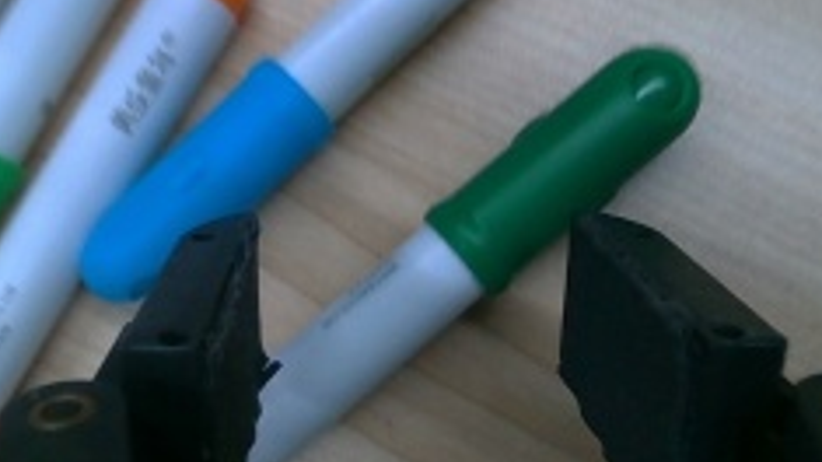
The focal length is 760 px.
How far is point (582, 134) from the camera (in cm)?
11.5
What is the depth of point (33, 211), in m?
0.124
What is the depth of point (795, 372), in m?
0.119
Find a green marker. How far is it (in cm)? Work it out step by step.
Position in the image: (582, 148)
Edges: (426, 224), (482, 291)
Size in the image = sqrt((482 - 426)**2 + (291 - 224)**2) = 87 px
Physical size ~ 1.3 cm
Depth = focal length * physical size / size in the image = 760 * 1.3 / 87 = 11.4 cm
